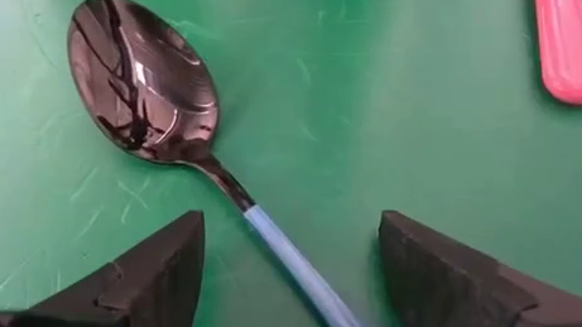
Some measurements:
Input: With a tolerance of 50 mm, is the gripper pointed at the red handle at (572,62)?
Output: No.
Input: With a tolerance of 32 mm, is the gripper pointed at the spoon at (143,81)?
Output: No.
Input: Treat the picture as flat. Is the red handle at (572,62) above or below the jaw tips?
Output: Above.
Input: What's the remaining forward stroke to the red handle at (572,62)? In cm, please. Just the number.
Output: 4.7
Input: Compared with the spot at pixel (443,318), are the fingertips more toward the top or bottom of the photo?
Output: Top.
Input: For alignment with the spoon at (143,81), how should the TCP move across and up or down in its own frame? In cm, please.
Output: 4.6 to the left; 3.3 up
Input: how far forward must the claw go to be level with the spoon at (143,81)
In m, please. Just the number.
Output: 0.035
